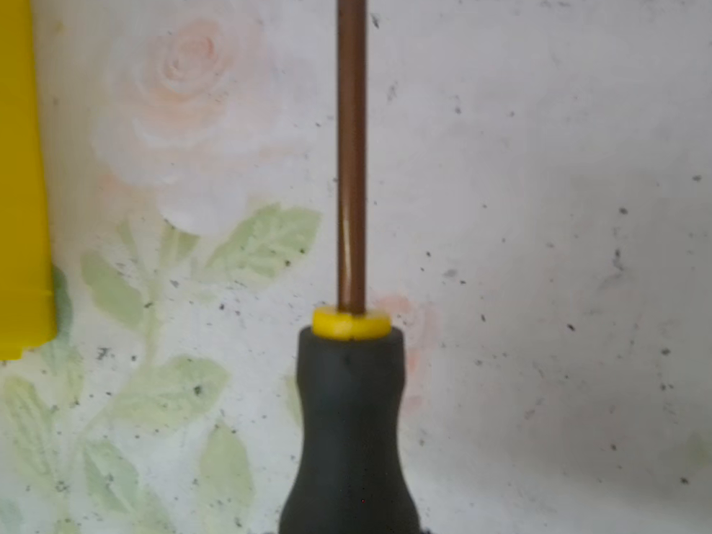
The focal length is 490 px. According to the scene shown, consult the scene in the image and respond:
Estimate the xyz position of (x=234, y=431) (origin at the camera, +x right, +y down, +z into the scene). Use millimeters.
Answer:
(-48, 61, 190)

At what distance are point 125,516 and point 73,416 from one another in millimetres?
49

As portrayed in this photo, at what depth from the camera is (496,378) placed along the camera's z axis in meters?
0.165

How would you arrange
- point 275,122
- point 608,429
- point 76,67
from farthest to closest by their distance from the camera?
point 76,67, point 275,122, point 608,429

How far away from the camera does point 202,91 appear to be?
219 mm

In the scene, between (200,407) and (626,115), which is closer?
(626,115)

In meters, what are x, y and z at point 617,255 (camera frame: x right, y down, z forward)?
(0.086, -0.003, 0.160)

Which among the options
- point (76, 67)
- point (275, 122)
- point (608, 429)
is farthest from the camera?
point (76, 67)

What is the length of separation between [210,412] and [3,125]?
0.157 meters

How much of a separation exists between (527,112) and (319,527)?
0.497ft

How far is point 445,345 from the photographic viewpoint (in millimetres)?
172

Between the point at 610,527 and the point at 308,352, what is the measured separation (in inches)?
5.05

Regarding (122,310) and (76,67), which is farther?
(76,67)

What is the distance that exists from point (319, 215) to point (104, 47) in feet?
0.476

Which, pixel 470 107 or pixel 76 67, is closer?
pixel 470 107

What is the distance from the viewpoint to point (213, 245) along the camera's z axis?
205mm

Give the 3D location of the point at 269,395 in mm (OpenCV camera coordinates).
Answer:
(-34, 48, 188)

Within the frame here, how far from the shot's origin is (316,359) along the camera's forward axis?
77 mm

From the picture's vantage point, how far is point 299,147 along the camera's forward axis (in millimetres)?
201

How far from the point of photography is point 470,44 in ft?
0.611

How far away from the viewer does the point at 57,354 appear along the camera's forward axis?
0.221 m

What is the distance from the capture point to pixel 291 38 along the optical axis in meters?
0.210

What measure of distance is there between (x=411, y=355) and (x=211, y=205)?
104 millimetres
